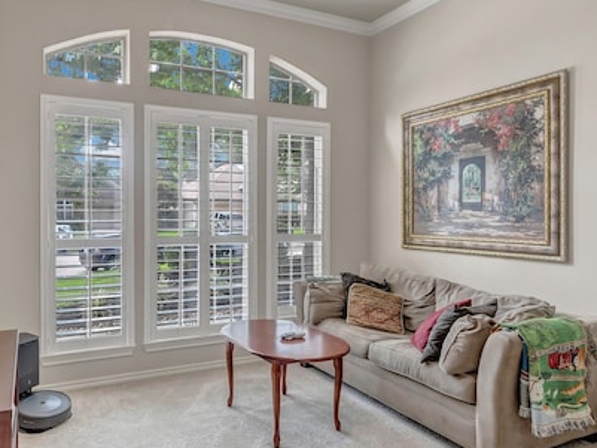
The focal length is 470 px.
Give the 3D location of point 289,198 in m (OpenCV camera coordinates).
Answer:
(-0.10, -0.23, 4.25)

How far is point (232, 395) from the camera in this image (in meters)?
3.18

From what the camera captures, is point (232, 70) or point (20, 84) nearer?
point (20, 84)

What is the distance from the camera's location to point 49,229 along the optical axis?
10.3ft

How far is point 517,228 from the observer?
11.3ft

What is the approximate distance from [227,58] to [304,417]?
114 inches

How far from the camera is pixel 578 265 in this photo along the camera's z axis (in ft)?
10.3

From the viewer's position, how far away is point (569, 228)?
10.4 ft

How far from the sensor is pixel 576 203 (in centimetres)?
313

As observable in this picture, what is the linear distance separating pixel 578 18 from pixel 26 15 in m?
3.62

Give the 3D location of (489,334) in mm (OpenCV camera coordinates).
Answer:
(963, 563, 2621)

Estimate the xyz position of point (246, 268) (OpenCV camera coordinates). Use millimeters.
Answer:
(-464, 381, 4036)

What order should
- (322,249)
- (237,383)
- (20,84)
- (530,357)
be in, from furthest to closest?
(322,249) → (237,383) → (20,84) → (530,357)

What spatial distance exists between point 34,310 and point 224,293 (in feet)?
4.81

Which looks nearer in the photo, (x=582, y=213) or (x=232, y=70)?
(x=582, y=213)

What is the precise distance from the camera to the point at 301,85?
441cm

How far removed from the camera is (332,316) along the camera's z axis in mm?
3806

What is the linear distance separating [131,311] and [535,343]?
2.61m

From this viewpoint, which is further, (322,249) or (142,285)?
(322,249)

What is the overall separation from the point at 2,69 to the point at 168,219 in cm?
159

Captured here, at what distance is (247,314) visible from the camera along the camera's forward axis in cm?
406

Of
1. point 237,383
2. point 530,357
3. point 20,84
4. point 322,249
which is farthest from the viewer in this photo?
point 322,249

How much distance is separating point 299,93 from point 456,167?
1.54 meters
